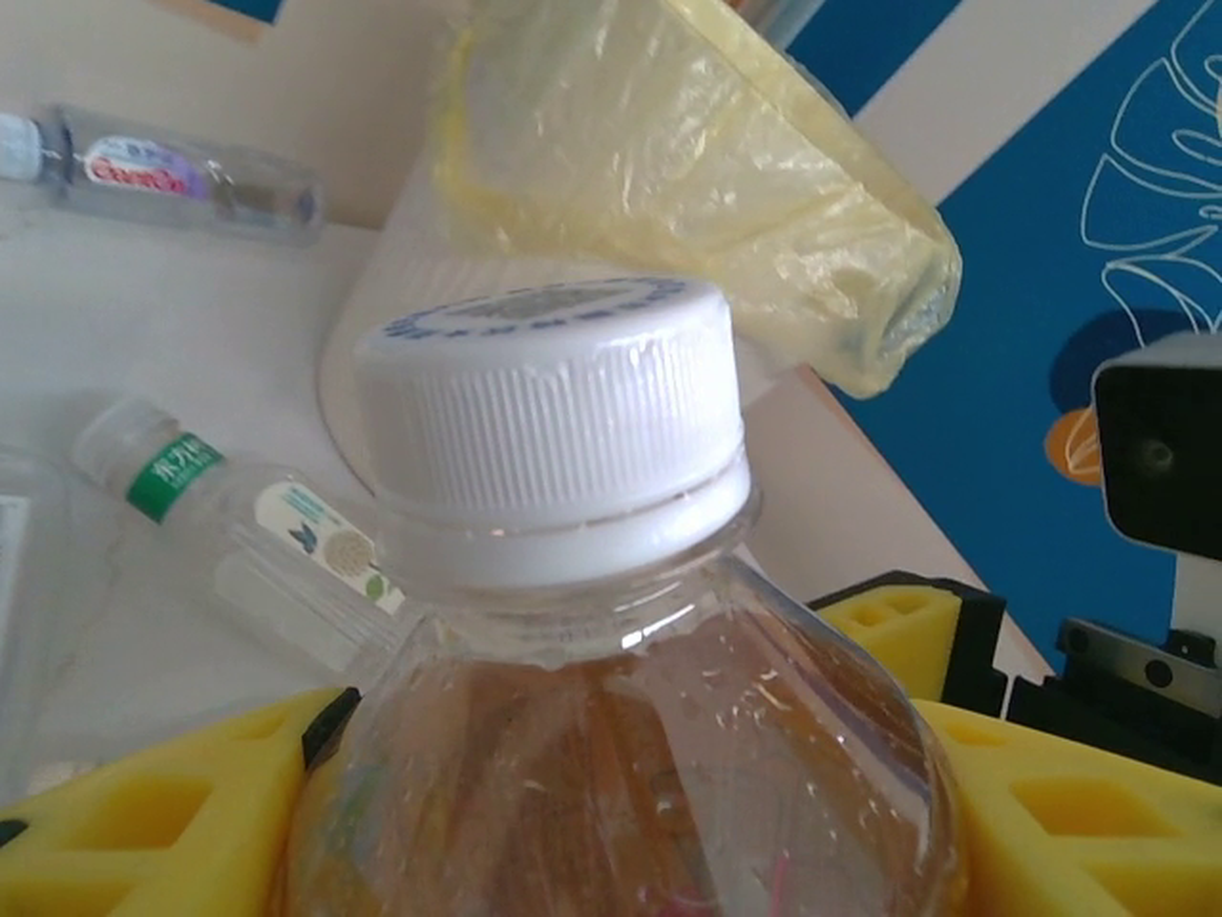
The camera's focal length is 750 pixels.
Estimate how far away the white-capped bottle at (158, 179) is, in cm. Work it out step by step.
True size ≈ 5.5 cm
Endpoints: (149, 222), (170, 131)
Apparent size = √((170 − 149)² + (222 − 131)²) = 93 px
Depth = focal length × true size ÷ apparent size = 750 × 5.5 ÷ 93 = 44.4 cm
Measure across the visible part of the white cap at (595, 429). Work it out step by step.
True size ≈ 3.1 cm
Endpoints: (374, 459), (737, 410)
Apparent size = √((737 − 374)² + (459 − 410)²) = 366 px
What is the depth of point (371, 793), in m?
0.058
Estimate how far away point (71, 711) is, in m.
0.279
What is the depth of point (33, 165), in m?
0.394
